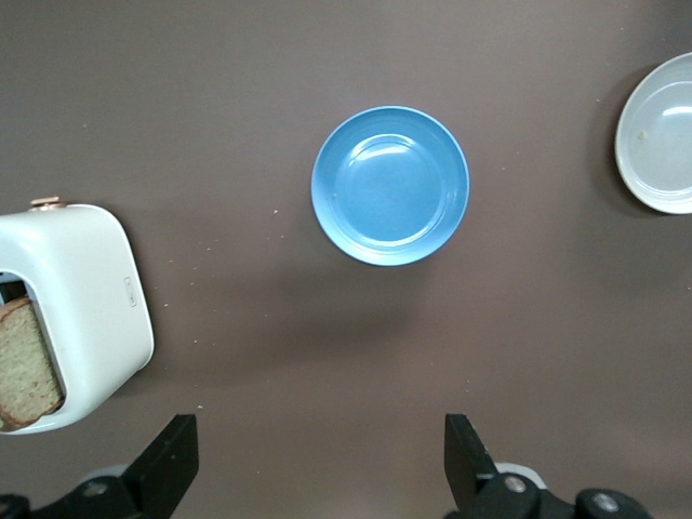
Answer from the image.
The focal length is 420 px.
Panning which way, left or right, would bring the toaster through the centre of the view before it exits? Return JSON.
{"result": "left"}
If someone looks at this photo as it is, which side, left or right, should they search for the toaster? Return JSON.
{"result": "left"}
